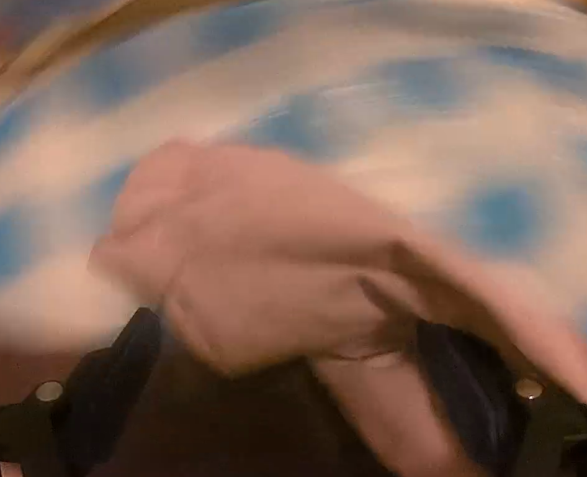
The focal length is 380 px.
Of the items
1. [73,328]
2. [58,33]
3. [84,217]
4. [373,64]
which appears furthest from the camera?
[58,33]

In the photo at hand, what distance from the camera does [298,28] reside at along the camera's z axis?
0.264 meters

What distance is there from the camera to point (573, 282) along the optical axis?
0.190 m

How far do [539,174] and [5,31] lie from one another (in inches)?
27.80

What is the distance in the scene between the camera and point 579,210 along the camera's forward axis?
0.212m

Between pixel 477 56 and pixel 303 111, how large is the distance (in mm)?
161

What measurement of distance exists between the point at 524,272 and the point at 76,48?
408 mm

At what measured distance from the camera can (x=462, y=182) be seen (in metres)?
0.228

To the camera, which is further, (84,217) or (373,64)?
(373,64)

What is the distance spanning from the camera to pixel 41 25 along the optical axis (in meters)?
0.437

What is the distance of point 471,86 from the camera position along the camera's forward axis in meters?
0.256

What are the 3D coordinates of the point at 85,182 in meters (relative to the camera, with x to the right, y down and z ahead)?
(-0.145, -0.037, 0.236)

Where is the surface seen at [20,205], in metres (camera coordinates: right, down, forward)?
(-0.202, -0.020, 0.230)

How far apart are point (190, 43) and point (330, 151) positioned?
152 millimetres

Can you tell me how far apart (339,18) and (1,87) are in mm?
329

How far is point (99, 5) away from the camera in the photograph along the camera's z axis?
1.187ft

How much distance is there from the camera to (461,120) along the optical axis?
0.807 ft

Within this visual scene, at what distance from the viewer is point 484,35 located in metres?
0.271

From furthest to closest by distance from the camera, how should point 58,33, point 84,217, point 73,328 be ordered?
point 58,33 → point 84,217 → point 73,328

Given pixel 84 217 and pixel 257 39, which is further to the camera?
pixel 257 39

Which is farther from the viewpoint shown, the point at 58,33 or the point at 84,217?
the point at 58,33

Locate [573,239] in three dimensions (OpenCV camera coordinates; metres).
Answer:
(0.186, 0.004, 0.204)

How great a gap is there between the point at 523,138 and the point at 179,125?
0.832 feet
